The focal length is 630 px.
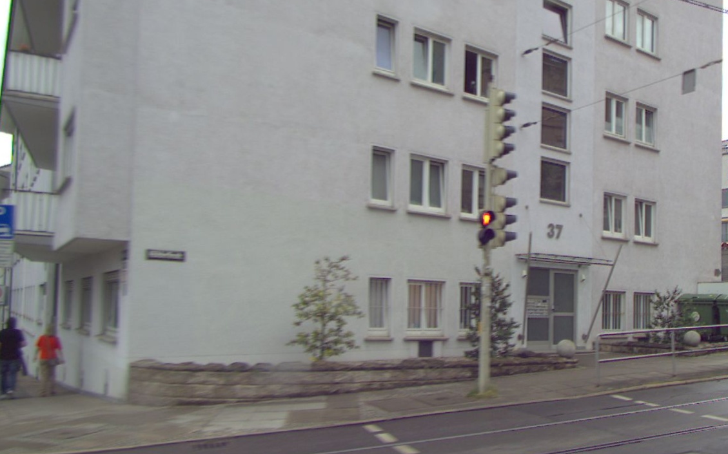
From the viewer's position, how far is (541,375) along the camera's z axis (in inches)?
452

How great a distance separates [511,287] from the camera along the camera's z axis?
1564 centimetres

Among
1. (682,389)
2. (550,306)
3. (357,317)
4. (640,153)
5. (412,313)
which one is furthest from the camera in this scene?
(640,153)

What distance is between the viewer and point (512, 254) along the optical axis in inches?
618

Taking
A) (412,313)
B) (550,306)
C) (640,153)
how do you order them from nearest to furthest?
(412,313) → (550,306) → (640,153)

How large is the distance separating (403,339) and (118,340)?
5.55 meters

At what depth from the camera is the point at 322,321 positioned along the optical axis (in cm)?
1169

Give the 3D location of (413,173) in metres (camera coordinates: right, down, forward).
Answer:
(1.16, -1.17, 14.62)

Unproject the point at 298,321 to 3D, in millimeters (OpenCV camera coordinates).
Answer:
(-1256, 1813, 12905)

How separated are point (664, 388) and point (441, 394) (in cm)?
390

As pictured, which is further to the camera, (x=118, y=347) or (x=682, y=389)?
(x=118, y=347)

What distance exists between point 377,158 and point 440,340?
4224 millimetres

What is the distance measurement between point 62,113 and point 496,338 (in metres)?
10.4

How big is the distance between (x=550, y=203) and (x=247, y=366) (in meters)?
9.51

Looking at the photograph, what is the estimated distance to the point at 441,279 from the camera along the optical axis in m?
14.7

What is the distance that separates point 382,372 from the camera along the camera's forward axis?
1096 centimetres

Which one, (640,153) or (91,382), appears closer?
(91,382)

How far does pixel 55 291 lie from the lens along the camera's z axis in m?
22.1

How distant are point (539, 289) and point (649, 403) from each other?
7.28 metres

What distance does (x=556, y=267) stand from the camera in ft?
54.2

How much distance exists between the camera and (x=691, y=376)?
1121 centimetres

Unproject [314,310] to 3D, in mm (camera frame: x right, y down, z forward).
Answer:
(-885, 1494, 11978)

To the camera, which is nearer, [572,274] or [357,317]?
[357,317]
